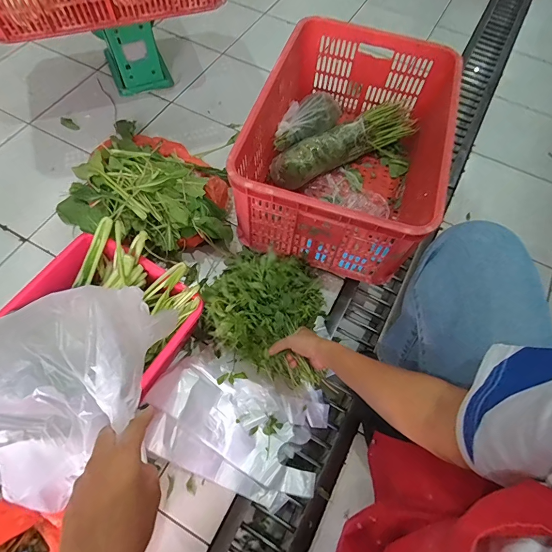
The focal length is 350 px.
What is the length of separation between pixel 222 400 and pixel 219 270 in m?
0.311

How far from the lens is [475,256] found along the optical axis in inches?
17.07

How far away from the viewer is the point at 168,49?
1245 mm

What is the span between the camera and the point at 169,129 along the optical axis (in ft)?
3.513

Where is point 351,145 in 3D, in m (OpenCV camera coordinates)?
(0.218, -0.373, 1.009)

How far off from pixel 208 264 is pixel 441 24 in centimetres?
148.6

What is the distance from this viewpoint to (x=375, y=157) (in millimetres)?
1042

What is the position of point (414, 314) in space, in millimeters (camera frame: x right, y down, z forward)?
(195, 53, 495)

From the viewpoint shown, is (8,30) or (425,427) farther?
(8,30)

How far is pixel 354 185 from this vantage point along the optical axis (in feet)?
3.253

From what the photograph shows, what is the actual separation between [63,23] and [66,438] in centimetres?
97.4

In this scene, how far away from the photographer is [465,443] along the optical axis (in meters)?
0.332

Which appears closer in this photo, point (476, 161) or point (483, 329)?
point (483, 329)

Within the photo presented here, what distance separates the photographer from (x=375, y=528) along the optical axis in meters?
0.418

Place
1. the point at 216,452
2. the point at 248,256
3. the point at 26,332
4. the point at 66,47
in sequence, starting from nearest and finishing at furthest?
the point at 26,332
the point at 216,452
the point at 248,256
the point at 66,47

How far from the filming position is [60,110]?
43.40 inches

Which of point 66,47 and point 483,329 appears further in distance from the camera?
point 66,47

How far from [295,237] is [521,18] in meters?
1.564

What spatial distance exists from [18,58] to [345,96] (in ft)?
3.739

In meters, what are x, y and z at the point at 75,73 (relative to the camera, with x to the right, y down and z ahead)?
(-0.683, -0.688, 1.196)

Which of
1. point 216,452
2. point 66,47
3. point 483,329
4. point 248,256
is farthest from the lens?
point 66,47

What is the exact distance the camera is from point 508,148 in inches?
46.52

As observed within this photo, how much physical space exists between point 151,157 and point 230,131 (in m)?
0.309
